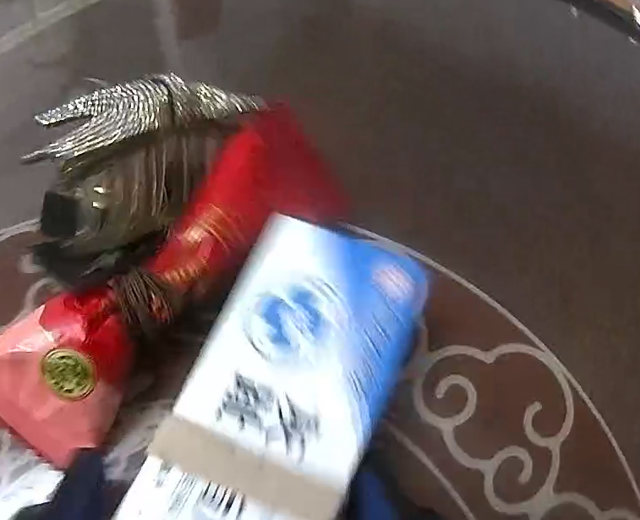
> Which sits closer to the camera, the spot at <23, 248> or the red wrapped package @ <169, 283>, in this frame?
The red wrapped package @ <169, 283>
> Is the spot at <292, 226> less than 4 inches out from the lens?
No
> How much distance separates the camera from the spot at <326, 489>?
3.9 inches
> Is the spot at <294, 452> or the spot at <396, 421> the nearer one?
The spot at <294, 452>
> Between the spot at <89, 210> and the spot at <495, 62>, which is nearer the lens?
The spot at <89, 210>
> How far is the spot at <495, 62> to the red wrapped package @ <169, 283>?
9.1 inches
